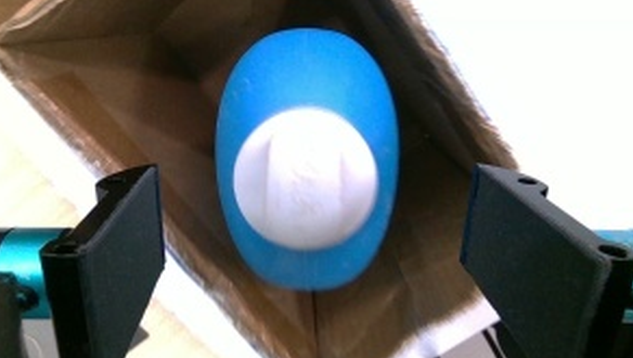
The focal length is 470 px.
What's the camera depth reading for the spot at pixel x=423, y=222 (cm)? It's 20.4 centimeters away.
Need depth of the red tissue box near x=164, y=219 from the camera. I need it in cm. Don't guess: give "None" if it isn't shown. None
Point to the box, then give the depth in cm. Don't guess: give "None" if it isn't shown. x=139, y=46, 24.4 centimeters
